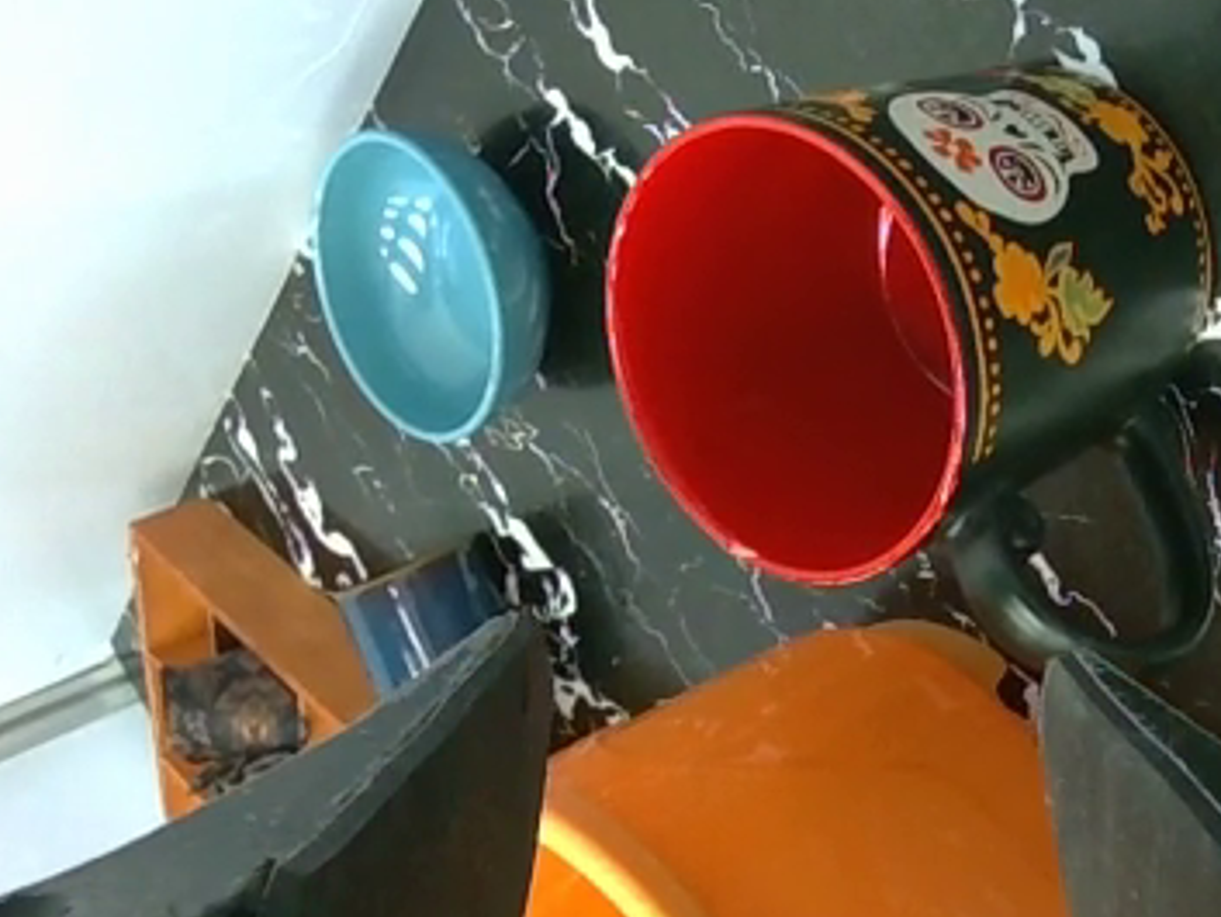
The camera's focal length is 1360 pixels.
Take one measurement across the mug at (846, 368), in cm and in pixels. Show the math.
True span ≈ 13.6 cm
Endpoints: (617, 368), (1174, 368)
Span in the image = 1174 - 617 = 557 px
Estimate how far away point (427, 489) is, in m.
0.619
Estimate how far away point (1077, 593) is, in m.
0.401
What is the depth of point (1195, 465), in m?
0.362
